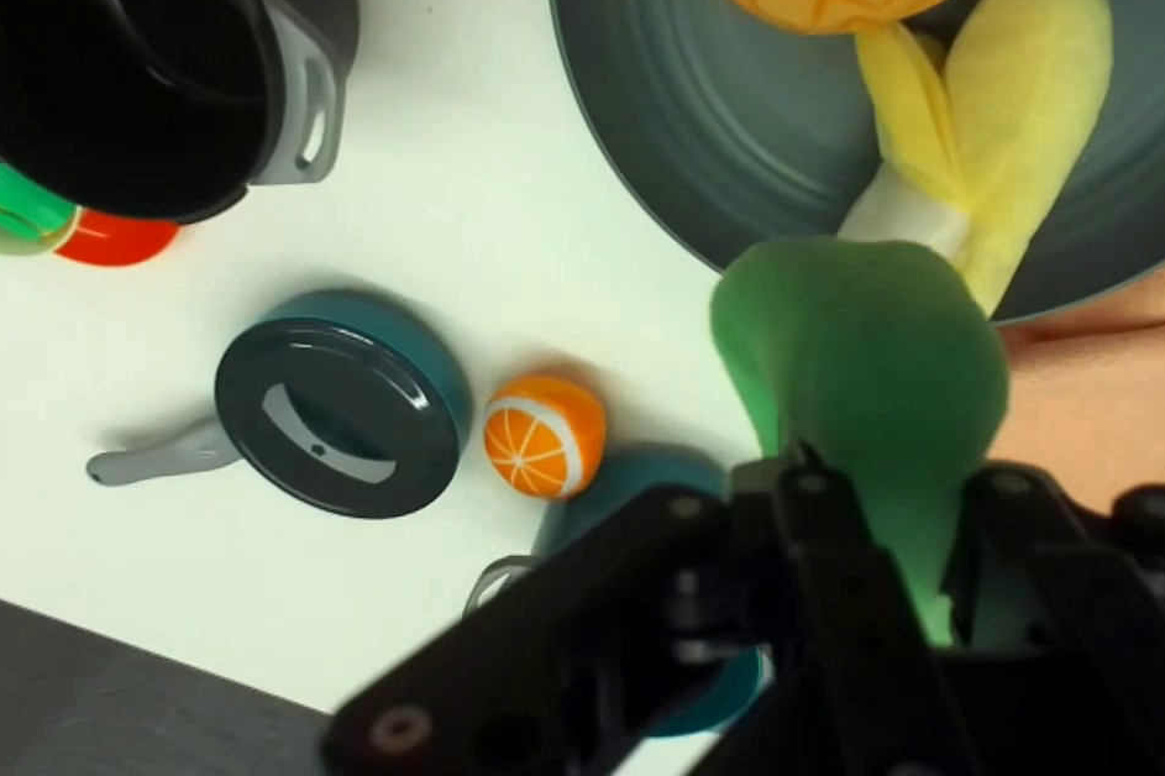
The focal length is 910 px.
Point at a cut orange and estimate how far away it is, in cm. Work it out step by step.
Location: (542, 433)
Edge pixels: (538, 497), (551, 376)
Span in the image = √((551 - 538)² + (497 - 376)²) = 122 px
Actual span ≈ 5.4 cm
Depth = focal length × actual span / span in the image = 910 × 5.4 / 122 = 40.3 cm
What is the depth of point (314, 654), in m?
0.550
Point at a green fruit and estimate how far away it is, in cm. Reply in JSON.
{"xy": [860, 367], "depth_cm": 15.4}
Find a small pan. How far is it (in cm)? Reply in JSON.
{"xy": [323, 430], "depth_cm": 40.4}
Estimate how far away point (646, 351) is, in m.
0.403
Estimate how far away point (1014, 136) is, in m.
0.272
